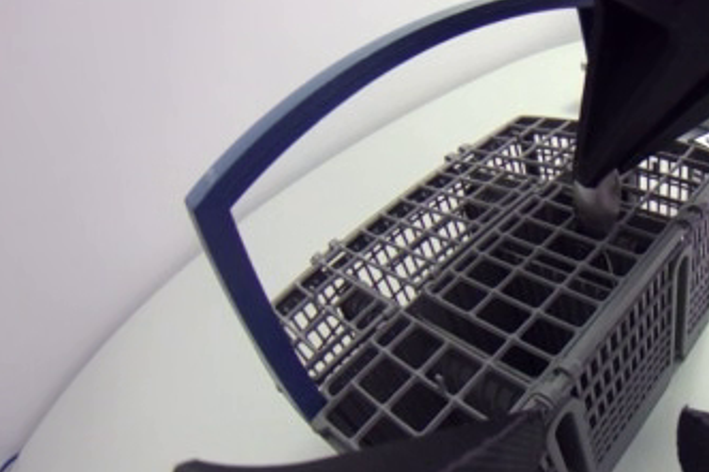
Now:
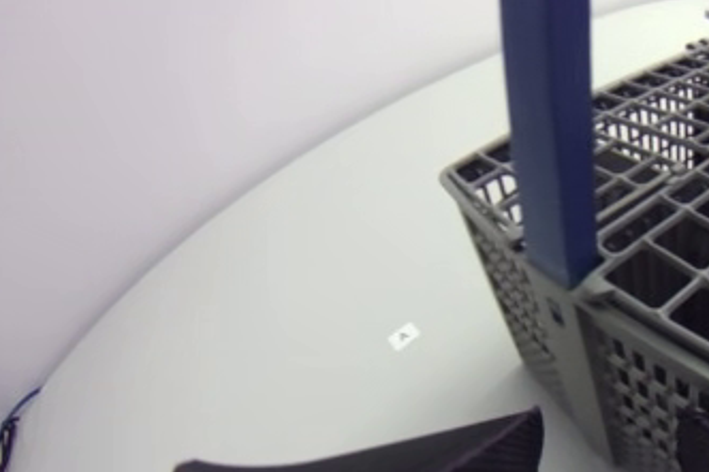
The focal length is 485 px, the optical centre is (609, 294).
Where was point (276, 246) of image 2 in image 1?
[212, 319]
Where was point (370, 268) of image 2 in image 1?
hidden
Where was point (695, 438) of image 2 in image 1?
on the gripper
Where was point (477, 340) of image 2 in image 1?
hidden
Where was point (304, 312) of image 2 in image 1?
[237, 378]
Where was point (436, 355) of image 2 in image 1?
hidden
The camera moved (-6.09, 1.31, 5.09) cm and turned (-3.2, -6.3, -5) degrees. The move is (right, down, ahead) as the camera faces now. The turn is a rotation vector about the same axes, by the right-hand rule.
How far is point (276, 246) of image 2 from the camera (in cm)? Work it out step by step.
Match in image 1: (212, 319)
Lens distortion: too large to triangulate
Depth ≈ 35.6 cm
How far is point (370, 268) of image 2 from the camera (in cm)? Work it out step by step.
Match in image 1: hidden, so can't triangulate
Depth ≈ 31.9 cm
